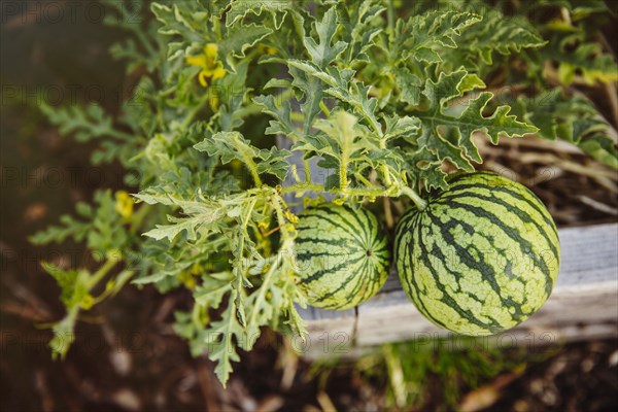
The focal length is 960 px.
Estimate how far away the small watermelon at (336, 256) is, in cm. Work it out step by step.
Opposite edges: (333, 203), (333, 310)
True size ~ 8.6 cm
Size in the image = 310 - 203 = 107 px
Depth = focal length * true size / size in the image = 960 * 8.6 / 107 = 77.2 cm
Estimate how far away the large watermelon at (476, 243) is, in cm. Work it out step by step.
Opposite edges: (393, 253), (560, 253)
True size ~ 13.0 cm
Size in the image = 560 - 393 = 167 px
Depth = focal length * true size / size in the image = 960 * 13.0 / 167 = 74.7 cm
